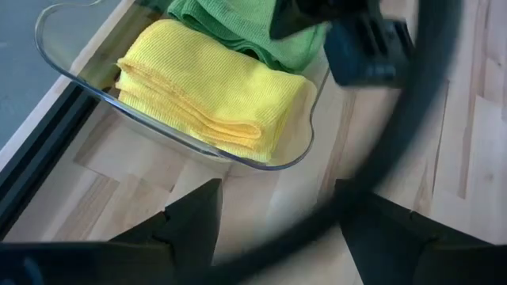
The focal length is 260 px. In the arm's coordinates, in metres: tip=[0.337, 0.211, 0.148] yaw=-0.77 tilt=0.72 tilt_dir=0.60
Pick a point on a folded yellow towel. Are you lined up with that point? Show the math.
Folded yellow towel: pixel (211, 90)
Where the gripper would land if lowered vertically: (240, 217)
Offset right in the picture ≈ -0.034 m
Offset up in the picture ≈ 0.098 m
Picture right, in the arm's axes = (cos(yaw), sin(yaw)) = (cos(-0.77), sin(-0.77)) = (0.718, -0.696)
Picture up, in the arm's axes = (-sin(yaw), cos(yaw)) = (0.696, 0.718)
Move = offset right × picture right + offset up × picture up = -0.034 × (0.718, -0.696) + 0.098 × (0.696, 0.718) = (0.044, 0.094) m
New position = tip + move = (0.337, 0.211) + (0.044, 0.094) = (0.381, 0.305) m
Distance to move = √(0.044² + 0.094²) = 0.104 m
Lined up (within 0.02 m)? 0.104 ≥ 0.02, so no
